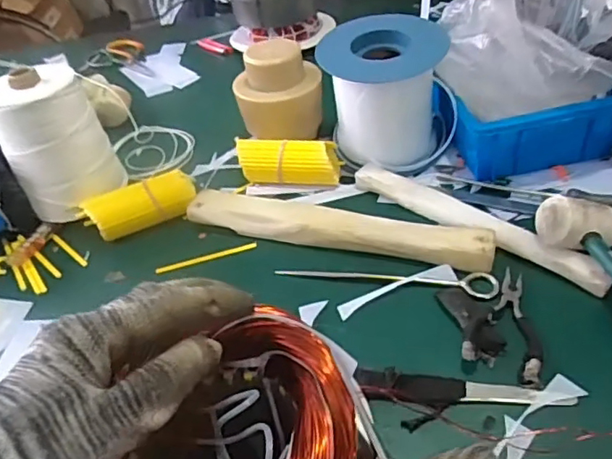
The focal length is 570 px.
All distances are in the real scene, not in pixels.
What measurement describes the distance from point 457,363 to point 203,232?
0.319 m

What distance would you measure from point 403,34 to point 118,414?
533 millimetres

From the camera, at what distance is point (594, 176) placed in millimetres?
620

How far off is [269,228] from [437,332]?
0.215 m

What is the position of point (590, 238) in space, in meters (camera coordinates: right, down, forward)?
(0.260, 0.008, 0.507)

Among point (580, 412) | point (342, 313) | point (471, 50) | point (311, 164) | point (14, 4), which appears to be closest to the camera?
point (580, 412)

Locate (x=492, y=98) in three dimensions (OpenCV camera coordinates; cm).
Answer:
(21.1, -14.9, 63.4)

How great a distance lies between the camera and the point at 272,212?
624 mm

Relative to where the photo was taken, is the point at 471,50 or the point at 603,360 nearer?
the point at 603,360

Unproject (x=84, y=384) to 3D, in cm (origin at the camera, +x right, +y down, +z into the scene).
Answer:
(-9.1, 6.4, 24.2)

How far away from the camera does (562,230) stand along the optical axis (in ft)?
1.670

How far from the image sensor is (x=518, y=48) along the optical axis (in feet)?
1.906

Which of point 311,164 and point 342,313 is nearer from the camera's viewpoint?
point 342,313

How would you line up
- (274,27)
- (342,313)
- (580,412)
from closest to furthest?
1. (580,412)
2. (342,313)
3. (274,27)

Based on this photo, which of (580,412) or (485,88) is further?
(485,88)

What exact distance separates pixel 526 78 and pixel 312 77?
257mm

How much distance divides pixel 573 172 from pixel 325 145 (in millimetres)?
289

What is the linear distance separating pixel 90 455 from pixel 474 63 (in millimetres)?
543

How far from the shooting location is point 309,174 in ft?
2.244

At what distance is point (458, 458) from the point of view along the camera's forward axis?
0.819ft

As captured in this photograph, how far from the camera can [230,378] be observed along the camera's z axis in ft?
1.080

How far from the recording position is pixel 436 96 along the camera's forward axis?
73.3cm

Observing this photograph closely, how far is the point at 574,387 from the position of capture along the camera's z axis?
44.0cm
